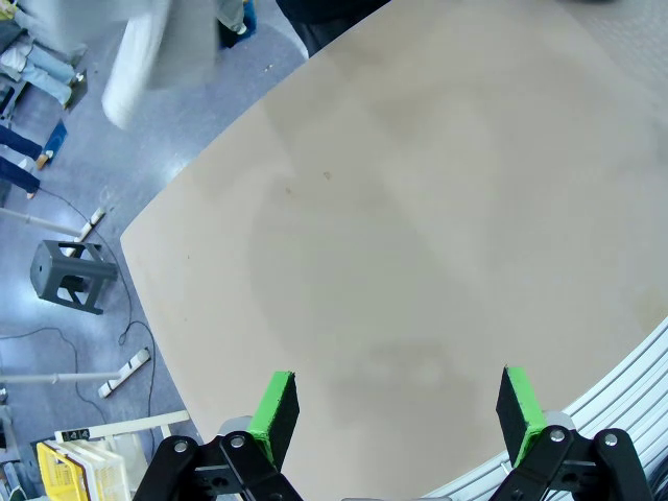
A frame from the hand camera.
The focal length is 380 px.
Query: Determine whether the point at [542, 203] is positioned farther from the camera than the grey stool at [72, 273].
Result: no
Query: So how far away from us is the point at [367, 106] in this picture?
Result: 482 millimetres
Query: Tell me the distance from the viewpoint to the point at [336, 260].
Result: 464 millimetres
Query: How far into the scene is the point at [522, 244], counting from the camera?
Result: 387 millimetres
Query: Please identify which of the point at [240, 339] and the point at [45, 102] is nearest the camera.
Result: the point at [240, 339]
